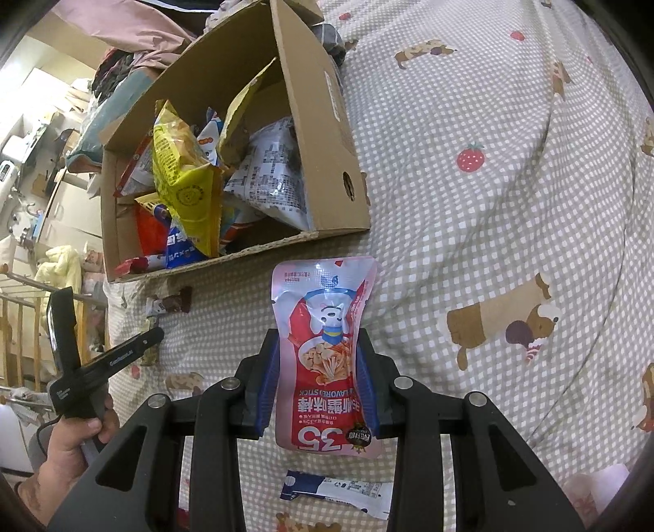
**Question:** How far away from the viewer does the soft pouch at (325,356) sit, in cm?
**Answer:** It's 11.2 centimetres away.

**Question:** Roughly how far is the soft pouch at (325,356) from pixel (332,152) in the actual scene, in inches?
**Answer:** Around 4.4 inches, point to point.

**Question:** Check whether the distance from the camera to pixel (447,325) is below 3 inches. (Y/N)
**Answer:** N

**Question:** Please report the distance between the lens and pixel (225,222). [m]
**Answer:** 0.179 metres.

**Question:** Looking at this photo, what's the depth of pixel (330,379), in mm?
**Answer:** About 108 millimetres from the camera.

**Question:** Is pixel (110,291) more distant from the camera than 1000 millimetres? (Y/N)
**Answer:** N

